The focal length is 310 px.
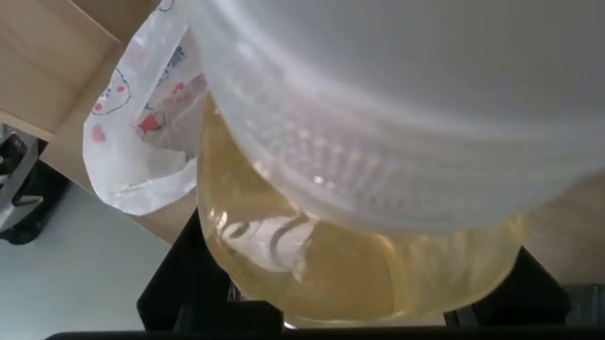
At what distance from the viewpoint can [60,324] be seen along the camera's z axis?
1.380 metres

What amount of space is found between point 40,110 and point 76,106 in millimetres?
68

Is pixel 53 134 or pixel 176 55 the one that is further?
pixel 53 134

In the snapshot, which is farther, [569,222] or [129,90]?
[129,90]

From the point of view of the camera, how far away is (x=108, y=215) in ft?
5.042

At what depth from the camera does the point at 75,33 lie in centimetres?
68.4

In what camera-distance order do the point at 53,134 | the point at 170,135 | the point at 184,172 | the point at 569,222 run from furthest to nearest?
the point at 53,134 > the point at 170,135 > the point at 184,172 > the point at 569,222

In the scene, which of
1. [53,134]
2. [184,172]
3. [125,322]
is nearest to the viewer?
[184,172]

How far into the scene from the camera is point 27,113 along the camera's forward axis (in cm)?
67.1

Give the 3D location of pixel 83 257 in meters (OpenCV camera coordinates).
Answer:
(-1.068, 0.434, 1.496)

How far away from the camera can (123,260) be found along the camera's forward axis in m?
1.410

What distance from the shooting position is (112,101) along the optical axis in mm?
473

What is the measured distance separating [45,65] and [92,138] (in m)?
0.359

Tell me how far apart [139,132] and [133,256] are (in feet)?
3.574

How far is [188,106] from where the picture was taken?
0.568 m

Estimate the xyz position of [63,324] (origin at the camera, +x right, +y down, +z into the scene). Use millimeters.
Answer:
(-1066, 699, 1368)

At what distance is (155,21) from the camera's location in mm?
451

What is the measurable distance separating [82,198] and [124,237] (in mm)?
421

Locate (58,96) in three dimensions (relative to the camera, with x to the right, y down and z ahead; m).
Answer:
(-0.562, -0.166, 0.704)

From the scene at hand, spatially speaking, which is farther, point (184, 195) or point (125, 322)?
point (125, 322)

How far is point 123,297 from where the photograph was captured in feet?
4.366

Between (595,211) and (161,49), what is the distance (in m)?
0.580

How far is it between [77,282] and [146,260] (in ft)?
1.304
